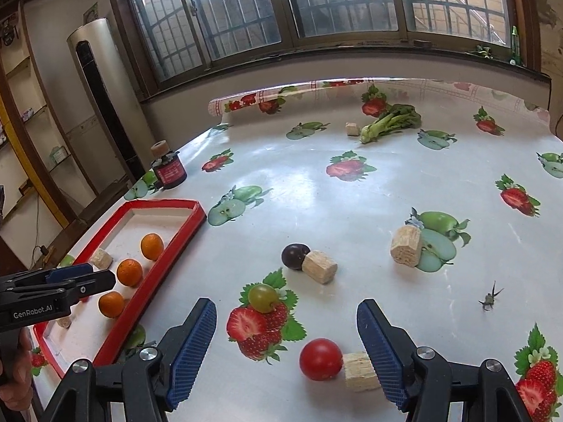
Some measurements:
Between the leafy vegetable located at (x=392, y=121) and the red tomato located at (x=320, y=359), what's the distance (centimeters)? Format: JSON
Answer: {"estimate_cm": 43}
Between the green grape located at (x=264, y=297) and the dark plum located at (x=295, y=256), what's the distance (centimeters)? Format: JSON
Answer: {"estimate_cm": 5}
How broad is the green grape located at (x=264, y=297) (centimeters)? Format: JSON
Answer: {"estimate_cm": 3}
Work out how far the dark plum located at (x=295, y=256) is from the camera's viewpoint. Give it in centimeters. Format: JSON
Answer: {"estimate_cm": 24}
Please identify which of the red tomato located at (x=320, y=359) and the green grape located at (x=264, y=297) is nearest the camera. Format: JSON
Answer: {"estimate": "red tomato"}
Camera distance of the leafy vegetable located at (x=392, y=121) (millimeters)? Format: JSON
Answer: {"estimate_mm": 414}
